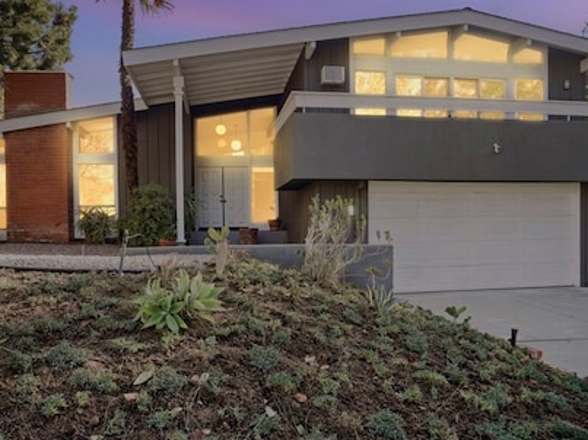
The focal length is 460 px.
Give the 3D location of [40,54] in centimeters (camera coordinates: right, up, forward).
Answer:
(-1260, 816, 2248)

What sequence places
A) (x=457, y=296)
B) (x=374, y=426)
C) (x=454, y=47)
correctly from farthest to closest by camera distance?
1. (x=454, y=47)
2. (x=457, y=296)
3. (x=374, y=426)

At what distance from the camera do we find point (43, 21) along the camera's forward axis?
72.4ft

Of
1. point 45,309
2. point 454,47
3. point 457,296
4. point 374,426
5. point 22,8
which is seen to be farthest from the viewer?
point 22,8

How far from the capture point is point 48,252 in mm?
8247

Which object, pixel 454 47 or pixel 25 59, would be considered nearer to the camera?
pixel 454 47

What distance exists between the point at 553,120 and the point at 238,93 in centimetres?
722

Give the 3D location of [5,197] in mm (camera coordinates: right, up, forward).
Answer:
(-7337, 566, 11251)

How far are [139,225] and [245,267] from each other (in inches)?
213

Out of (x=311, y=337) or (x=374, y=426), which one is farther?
(x=311, y=337)

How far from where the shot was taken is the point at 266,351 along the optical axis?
9.04ft

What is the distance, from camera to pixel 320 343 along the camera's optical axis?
312 centimetres

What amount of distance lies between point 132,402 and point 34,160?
34.9ft

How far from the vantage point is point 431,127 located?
9055mm

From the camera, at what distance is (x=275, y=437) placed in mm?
2075

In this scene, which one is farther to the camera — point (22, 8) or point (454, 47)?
point (22, 8)

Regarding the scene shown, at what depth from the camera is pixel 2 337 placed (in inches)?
102

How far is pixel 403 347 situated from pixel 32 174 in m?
10.7

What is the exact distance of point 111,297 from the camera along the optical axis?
11.2 feet

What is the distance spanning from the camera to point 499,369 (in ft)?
10.4

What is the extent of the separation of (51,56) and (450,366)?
83.1 feet

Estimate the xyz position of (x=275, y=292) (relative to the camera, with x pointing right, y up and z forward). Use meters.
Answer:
(-0.17, -0.64, 4.00)

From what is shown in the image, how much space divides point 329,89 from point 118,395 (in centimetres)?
880
